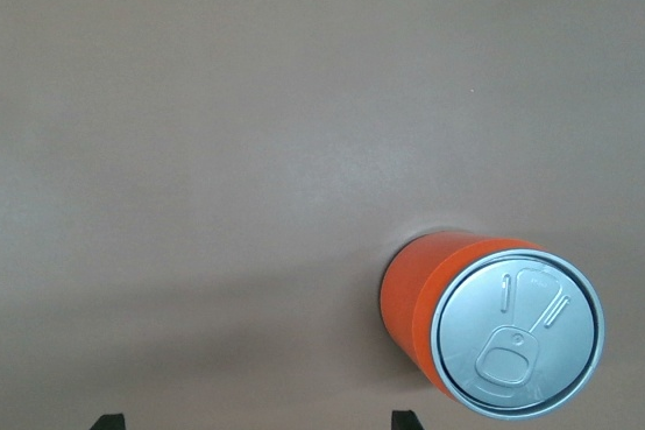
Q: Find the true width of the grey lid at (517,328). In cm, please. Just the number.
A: 16.3
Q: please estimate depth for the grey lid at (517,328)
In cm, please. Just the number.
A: 42.1
